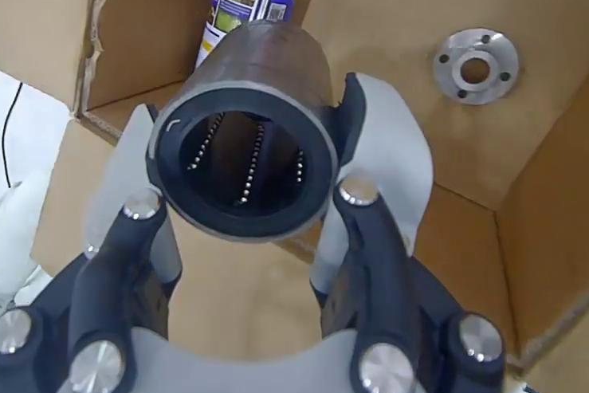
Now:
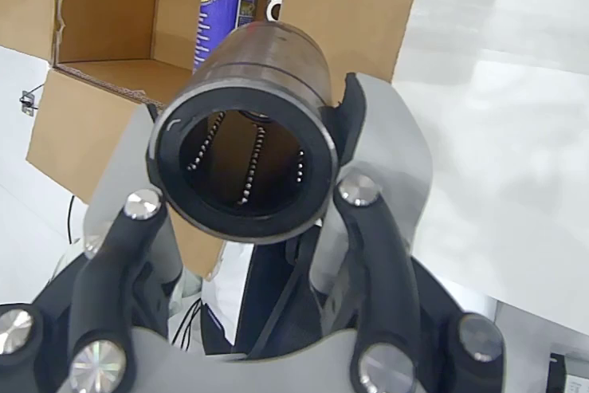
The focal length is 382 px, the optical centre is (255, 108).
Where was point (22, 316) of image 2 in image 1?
on the gripper
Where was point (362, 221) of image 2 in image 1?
on the gripper
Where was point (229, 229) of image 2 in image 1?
on the gripper
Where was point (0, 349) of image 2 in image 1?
on the gripper
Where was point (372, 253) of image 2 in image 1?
on the gripper
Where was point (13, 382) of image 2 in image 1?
on the gripper
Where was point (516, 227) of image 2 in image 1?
out of view
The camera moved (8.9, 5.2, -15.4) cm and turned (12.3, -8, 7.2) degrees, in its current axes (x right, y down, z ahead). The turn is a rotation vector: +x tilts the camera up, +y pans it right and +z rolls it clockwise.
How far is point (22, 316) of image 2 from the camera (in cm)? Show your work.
In image 1: it moves with the camera, so can't triangulate
Depth ≈ 6.9 cm
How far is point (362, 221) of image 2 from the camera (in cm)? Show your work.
In image 1: it moves with the camera, so can't triangulate
Depth ≈ 7.6 cm
